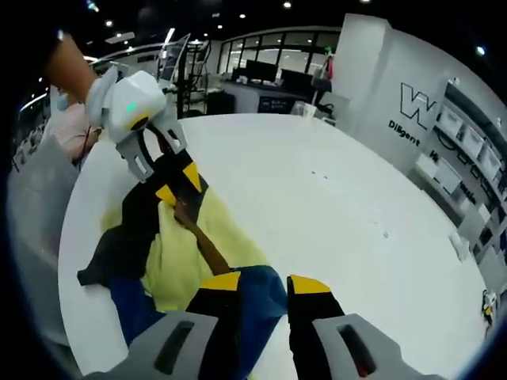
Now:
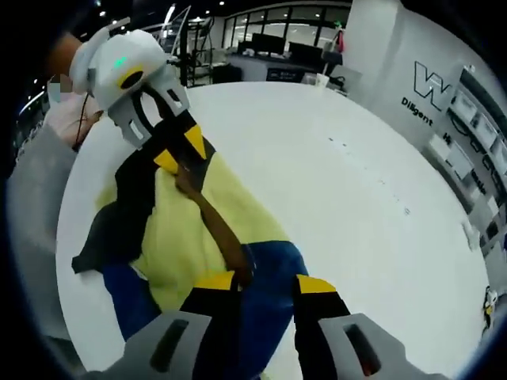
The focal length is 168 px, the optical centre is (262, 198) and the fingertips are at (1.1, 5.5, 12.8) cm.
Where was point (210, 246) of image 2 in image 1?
[204, 269]
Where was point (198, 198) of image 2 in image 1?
[194, 228]
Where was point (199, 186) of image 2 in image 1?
[194, 217]
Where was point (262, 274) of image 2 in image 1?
[249, 292]
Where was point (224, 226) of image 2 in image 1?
[216, 252]
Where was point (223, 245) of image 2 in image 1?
[215, 268]
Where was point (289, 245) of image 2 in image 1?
[270, 269]
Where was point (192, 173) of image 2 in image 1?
[188, 206]
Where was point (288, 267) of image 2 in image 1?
[270, 287]
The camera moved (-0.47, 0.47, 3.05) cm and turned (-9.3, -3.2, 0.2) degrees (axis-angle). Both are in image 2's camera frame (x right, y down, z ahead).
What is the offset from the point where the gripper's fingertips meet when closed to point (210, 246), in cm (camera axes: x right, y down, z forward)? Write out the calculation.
Match in image 1: (204, 269)
Lens distortion: too large to triangulate
Estimated depth ≈ 15.2 cm
Right of the camera ≈ -5.0 cm
Down from the camera ≈ 4.7 cm
From the fingertips = (right, down, depth) - fingertips = (-5.0, 4.7, 15.2) - (1.1, 5.5, 12.8) = (-6.1, -0.8, 2.4) cm
Between the fingers? no
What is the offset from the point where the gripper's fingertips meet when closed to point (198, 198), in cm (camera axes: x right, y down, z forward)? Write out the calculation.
Match in image 1: (194, 228)
Lens distortion: small
With the camera's turn undone = (194, 228) rotated by (9.3, 3.2, -0.2) degrees = (206, 200)
Disparity in x = 206 - 198 = 8 px, too small to triangulate
Estimated depth ≈ 17.5 cm
Right of the camera ≈ -7.0 cm
Down from the camera ≈ 0.0 cm
From the fingertips = (right, down, depth) - fingertips = (-7.0, 0.0, 17.5) - (1.1, 5.5, 12.8) = (-8.1, -5.5, 4.7) cm
Between the fingers? no
